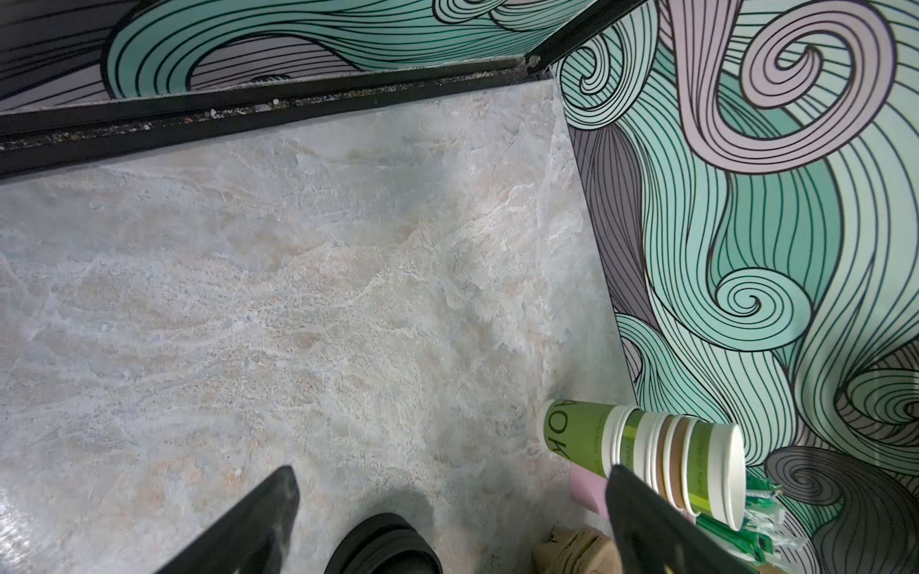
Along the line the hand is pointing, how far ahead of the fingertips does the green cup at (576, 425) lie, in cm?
22.3 centimeters
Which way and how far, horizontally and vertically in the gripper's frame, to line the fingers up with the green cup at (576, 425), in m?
right 0.155 meters / down 0.223 meters
